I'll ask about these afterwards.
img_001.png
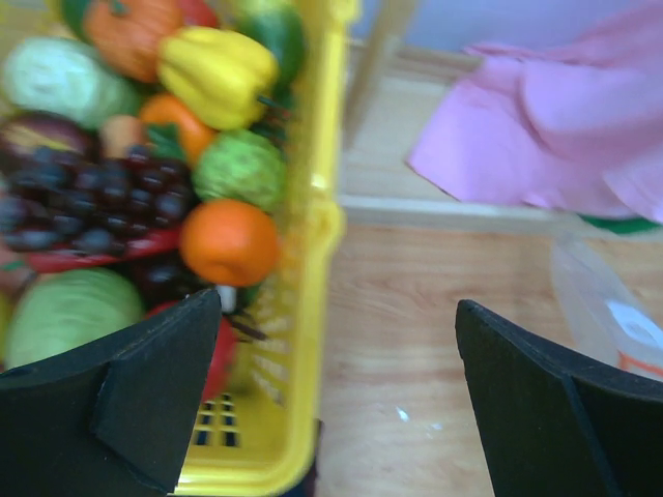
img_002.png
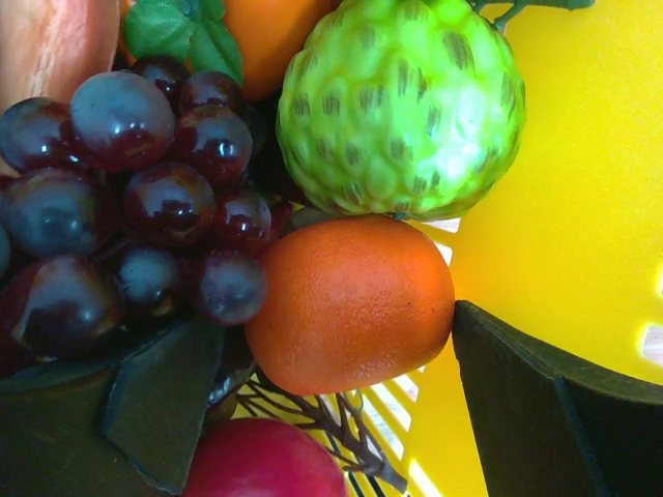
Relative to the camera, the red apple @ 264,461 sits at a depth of 14.9 cm.
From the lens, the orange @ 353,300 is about 12.2 cm away.
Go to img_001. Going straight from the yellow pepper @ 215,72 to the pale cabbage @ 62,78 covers 13.6 cm.
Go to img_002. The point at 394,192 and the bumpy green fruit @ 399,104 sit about 2.3 cm from each other.
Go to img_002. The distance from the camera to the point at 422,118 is 10.2 cm.
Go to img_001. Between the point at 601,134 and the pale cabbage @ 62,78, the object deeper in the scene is the point at 601,134.
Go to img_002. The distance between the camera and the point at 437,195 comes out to 11.2 cm.
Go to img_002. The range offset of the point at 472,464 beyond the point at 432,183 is 4.2 cm.
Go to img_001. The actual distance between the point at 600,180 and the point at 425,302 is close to 22.8 cm.
